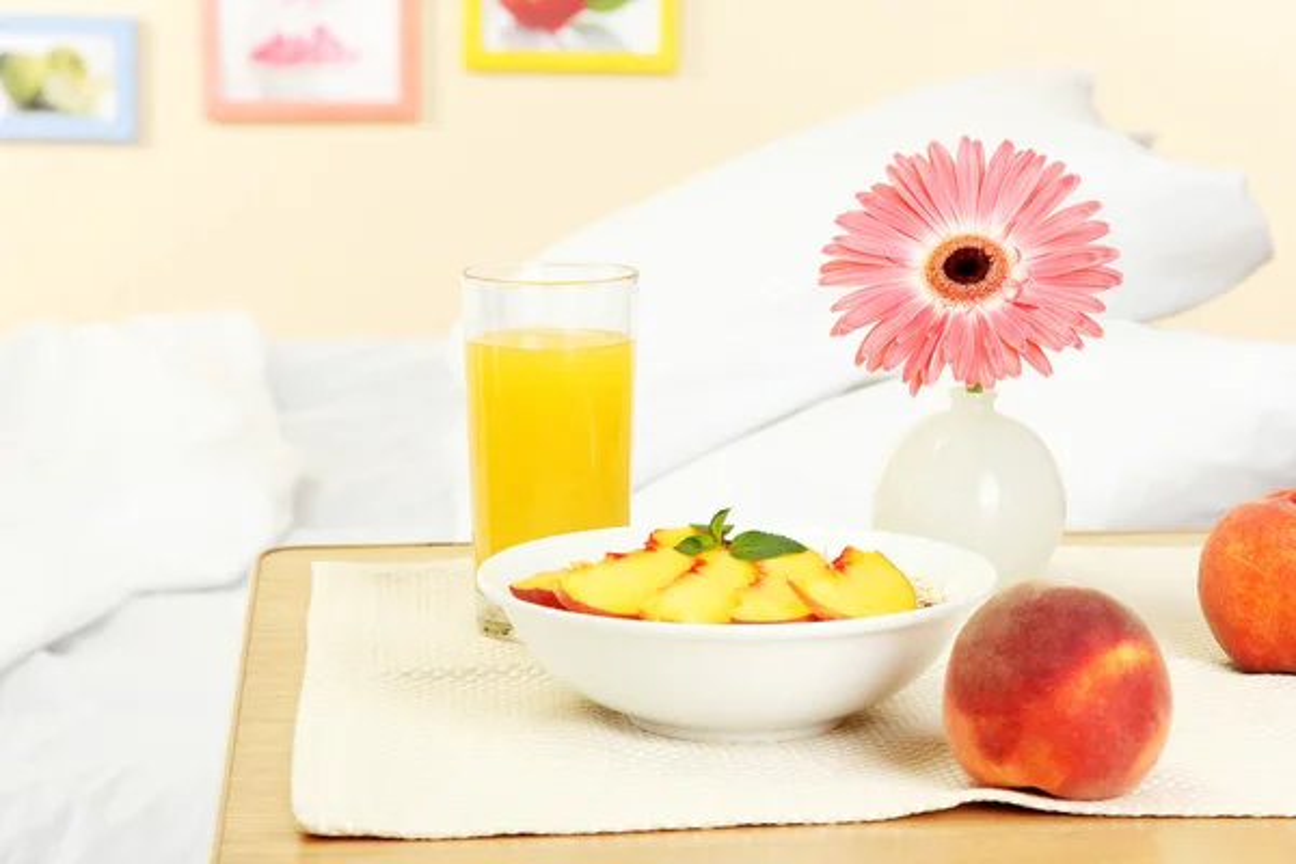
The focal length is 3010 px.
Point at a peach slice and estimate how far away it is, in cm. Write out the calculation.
Location: (621, 582)
Edges: (558, 601), (692, 560)
Span in pixels = sqrt((692 - 558)^2 + (601 - 560)^2) = 140 px
Real span: about 4.9 cm
Distance = focal length * real span / span in pixels = 3010 * 4.9 / 140 = 105.4 cm
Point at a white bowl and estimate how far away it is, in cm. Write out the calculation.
Location: (741, 653)
Edges: (525, 644), (957, 631)
Span in pixels = sqrt((957 - 525)^2 + (644 - 631)^2) = 432 px
Real span: about 14.9 cm
Distance = focal length * real span / span in pixels = 3010 * 14.9 / 432 = 103.8 cm
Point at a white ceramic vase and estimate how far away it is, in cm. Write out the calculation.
Location: (975, 487)
Edges: (897, 443), (1061, 536)
Span in pixels = sqrt((1061 - 897)^2 + (536 - 443)^2) = 189 px
Real span: about 7.8 cm
Distance = focal length * real span / span in pixels = 3010 * 7.8 / 189 = 124.2 cm
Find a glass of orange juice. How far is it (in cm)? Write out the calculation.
Location: (545, 402)
Edges: (506, 636), (558, 264)
Span in pixels = sqrt((558 - 506)^2 + (636 - 264)^2) = 376 px
Real span: about 15.1 cm
Distance = focal length * real span / span in pixels = 3010 * 15.1 / 376 = 120.9 cm
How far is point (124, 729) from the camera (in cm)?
152.4
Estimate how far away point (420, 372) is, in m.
2.26
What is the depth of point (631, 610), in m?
1.05
